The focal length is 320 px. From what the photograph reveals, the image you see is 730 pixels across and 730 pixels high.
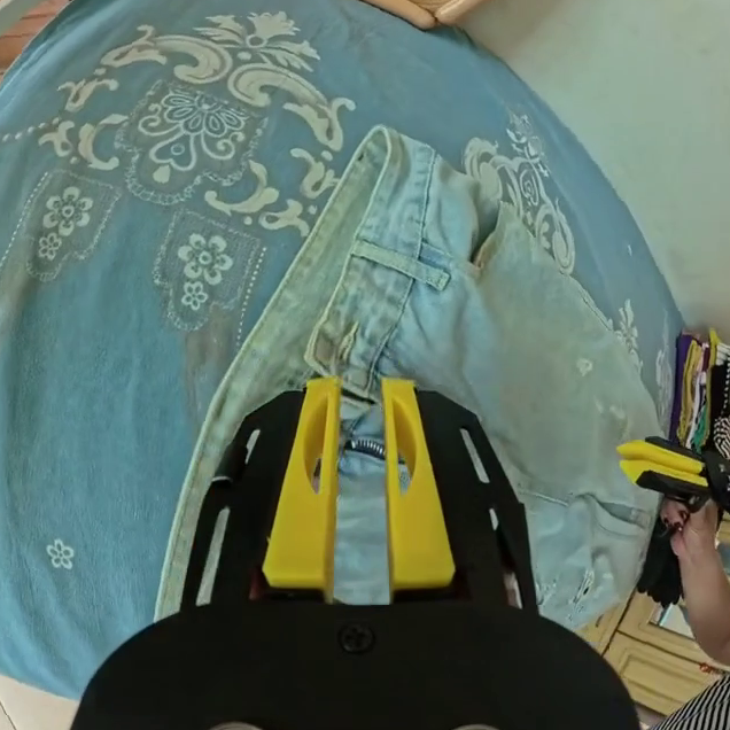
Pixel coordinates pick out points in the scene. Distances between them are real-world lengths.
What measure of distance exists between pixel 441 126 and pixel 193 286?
0.970 feet

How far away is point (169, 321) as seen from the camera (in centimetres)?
17.5

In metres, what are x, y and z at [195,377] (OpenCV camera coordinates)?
(-0.104, 0.006, 0.182)

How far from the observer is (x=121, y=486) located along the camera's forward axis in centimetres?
15.3

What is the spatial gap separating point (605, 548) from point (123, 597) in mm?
715

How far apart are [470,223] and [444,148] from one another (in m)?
0.130

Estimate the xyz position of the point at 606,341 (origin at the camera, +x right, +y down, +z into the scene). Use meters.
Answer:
(0.366, -0.043, 0.412)

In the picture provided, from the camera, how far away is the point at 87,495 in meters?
0.141

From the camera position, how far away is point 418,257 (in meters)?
0.218

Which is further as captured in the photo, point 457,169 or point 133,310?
point 457,169

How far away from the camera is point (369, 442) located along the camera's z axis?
8.37 inches

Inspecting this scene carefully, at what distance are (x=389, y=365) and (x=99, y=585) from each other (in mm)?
252

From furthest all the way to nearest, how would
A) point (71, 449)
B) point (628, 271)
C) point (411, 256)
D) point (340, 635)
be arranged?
point (628, 271), point (411, 256), point (71, 449), point (340, 635)

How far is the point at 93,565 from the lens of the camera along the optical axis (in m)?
0.135

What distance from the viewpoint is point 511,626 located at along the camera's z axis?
1.71 inches

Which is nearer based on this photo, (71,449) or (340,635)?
(340,635)

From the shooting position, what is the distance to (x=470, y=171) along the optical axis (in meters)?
0.302

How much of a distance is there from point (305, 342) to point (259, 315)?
0.036 meters

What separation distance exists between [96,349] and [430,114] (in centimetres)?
36.7

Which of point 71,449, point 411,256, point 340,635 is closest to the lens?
point 340,635

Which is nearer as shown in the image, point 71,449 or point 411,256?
point 71,449

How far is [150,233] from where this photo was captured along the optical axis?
0.170m

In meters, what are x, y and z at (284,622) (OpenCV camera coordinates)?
(-0.014, 0.045, 0.044)
